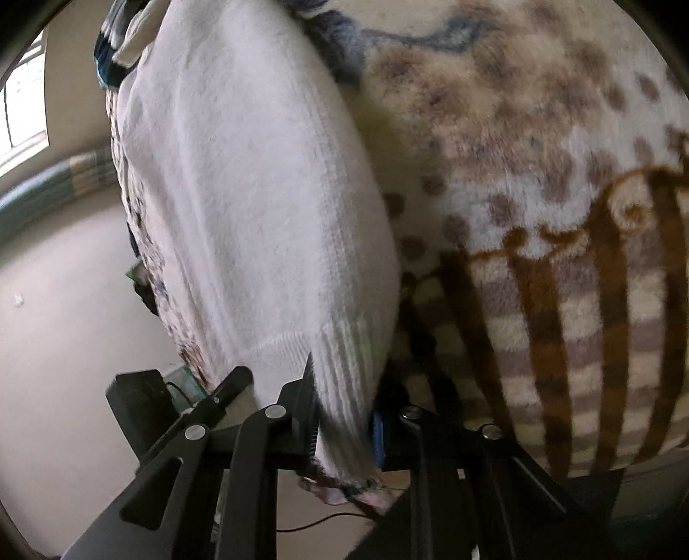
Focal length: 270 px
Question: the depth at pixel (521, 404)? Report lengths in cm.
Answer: 7.1 cm or so.

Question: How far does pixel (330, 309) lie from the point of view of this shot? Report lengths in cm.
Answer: About 7.6 cm from the camera.

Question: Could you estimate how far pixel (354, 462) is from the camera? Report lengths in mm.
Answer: Close to 87 mm.

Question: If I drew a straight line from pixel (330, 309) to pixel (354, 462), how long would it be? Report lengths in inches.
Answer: ~2.4 in

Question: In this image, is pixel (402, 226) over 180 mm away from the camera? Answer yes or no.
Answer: no

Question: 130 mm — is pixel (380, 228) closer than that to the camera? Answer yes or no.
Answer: yes

